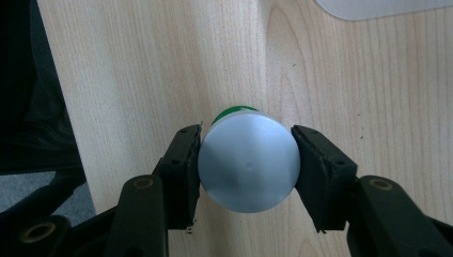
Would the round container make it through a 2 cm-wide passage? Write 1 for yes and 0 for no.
0
